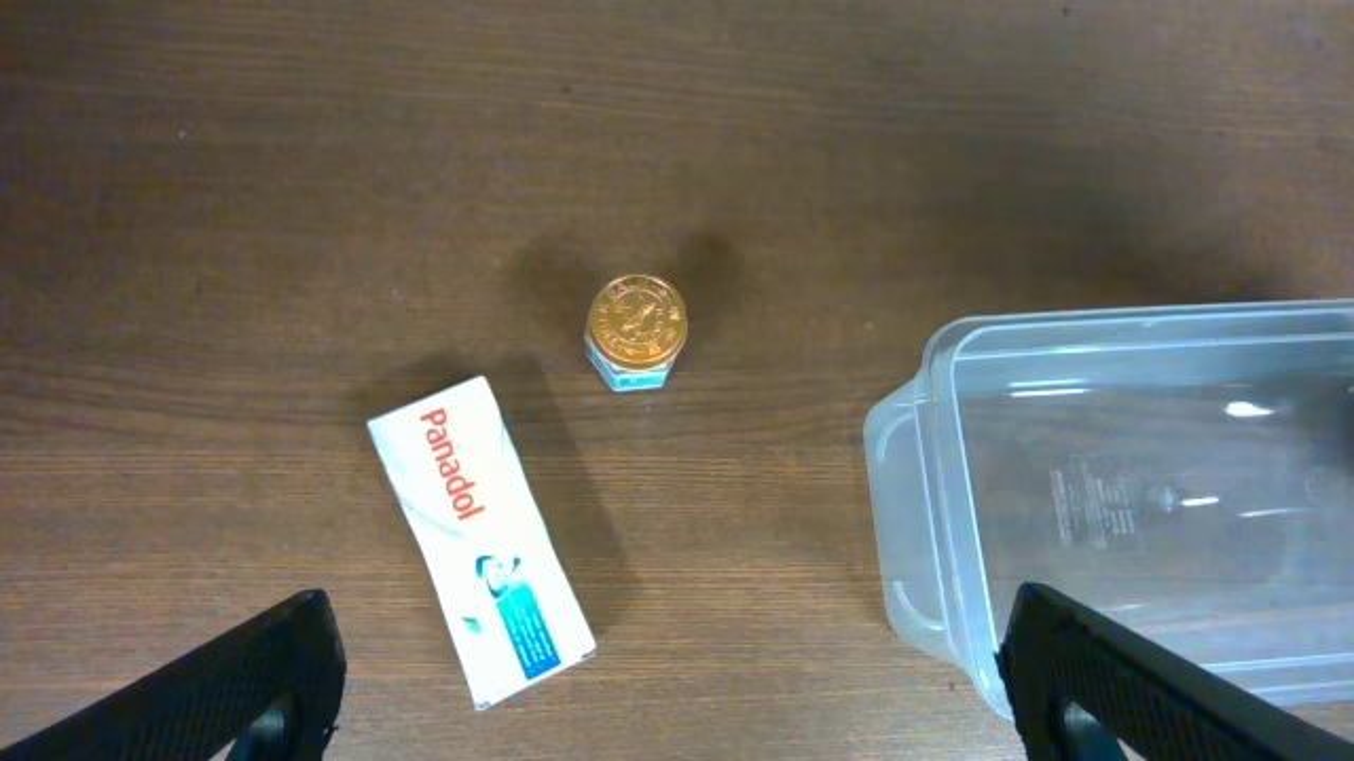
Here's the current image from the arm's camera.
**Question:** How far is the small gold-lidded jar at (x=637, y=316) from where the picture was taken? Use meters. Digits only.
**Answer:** 0.275

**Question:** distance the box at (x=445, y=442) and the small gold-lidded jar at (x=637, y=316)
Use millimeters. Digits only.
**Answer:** 93

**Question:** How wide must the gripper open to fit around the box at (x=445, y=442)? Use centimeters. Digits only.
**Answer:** 4.5

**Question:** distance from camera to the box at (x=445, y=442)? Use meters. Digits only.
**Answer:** 0.276

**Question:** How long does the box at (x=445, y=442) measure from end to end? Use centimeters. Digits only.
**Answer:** 11.8

